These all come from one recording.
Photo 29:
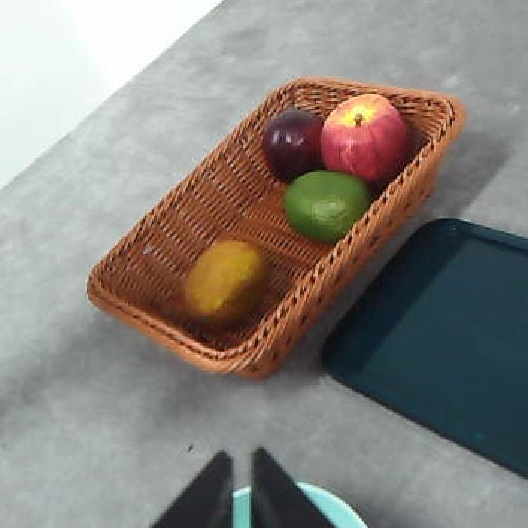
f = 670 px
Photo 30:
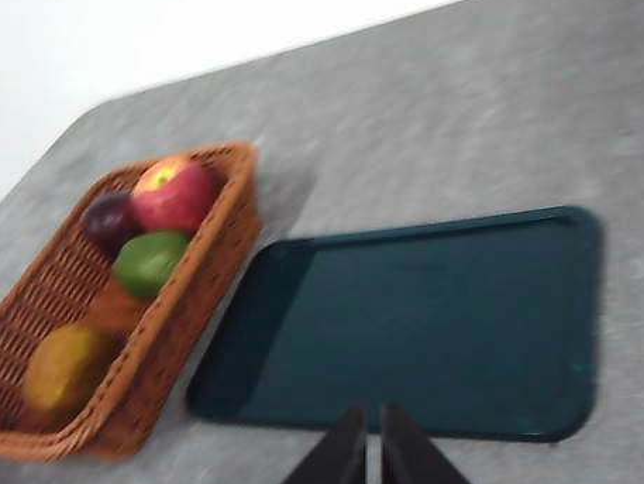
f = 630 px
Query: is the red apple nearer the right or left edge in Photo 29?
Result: right
